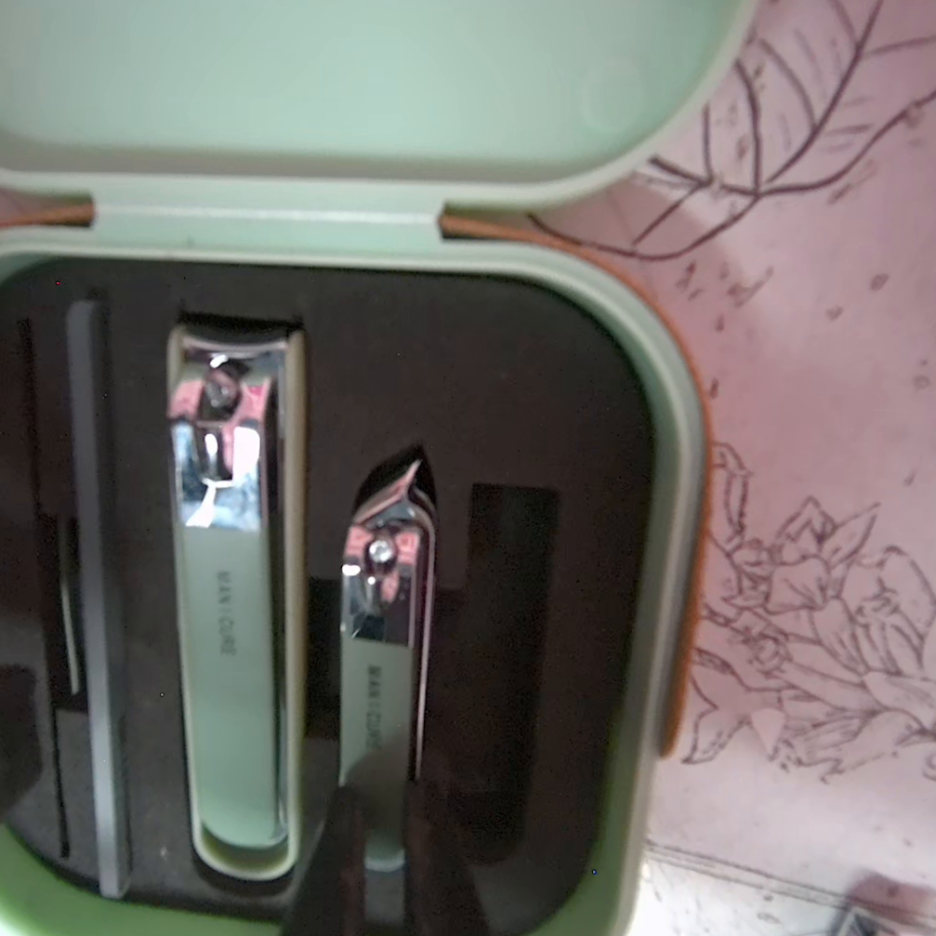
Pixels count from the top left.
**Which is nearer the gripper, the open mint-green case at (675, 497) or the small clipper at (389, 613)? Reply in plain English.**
The small clipper is nearest.

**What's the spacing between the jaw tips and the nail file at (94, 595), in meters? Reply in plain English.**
I'd put it at 0.054 metres.

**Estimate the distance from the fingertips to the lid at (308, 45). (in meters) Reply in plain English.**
The gap is 0.103 metres.

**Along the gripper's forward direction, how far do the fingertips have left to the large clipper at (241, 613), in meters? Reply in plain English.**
Looks like 0.009 metres.

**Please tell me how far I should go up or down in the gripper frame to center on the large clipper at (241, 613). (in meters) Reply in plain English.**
Should be 0.030 metres up.

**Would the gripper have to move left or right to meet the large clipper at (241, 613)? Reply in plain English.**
left

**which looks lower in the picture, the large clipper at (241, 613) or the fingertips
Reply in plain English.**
In the picture, the fingertips appear lower than the large clipper at (241, 613).

